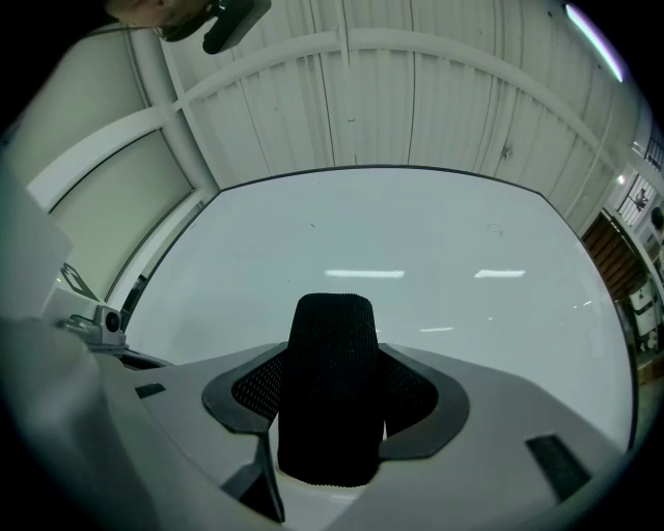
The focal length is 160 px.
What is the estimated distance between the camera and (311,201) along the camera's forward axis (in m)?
0.304

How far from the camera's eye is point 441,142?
3.583ft

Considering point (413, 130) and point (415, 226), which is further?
point (413, 130)

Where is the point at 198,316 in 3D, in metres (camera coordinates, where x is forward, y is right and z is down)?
(0.178, -0.192, 0.074)

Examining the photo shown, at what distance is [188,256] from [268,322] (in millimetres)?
278

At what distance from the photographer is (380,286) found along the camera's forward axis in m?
0.171

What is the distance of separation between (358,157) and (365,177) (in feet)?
4.195

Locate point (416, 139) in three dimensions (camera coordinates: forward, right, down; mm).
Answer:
(1122, 773, -1166)

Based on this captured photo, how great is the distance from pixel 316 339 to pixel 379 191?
0.995ft

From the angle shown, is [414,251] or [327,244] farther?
[327,244]

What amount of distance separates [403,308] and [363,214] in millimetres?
169

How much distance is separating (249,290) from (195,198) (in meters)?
1.987

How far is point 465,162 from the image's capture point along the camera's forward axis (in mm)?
1163

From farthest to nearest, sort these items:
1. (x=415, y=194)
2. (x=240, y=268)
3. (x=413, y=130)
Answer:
1. (x=413, y=130)
2. (x=415, y=194)
3. (x=240, y=268)

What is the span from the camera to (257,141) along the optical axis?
4.091ft

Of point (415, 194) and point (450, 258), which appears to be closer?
point (450, 258)

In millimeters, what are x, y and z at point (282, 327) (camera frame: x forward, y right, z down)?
(157, -54, 66)

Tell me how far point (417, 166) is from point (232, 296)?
50.9 centimetres

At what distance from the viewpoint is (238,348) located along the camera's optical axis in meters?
0.146

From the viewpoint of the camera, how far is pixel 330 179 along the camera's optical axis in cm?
35.9

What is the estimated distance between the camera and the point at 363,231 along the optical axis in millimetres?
229

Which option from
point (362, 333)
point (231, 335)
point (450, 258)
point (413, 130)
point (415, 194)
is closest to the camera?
point (362, 333)

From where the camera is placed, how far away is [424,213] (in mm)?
240
